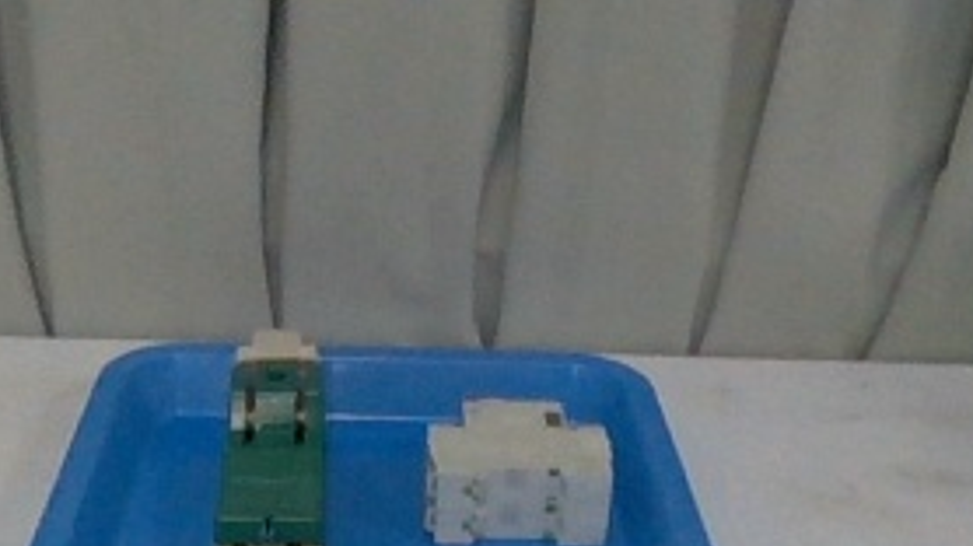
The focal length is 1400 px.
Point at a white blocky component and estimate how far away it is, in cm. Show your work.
Location: (512, 470)
Edge pixels: (428, 472), (610, 472)
Span in pixels = 610 - 428 = 182 px
Physical span ~ 7.5 cm
Distance = focal length * physical span / span in pixels = 1400 * 7.5 / 182 = 57.7 cm
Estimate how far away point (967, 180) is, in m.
0.685
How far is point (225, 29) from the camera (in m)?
0.650
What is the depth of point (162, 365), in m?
0.670
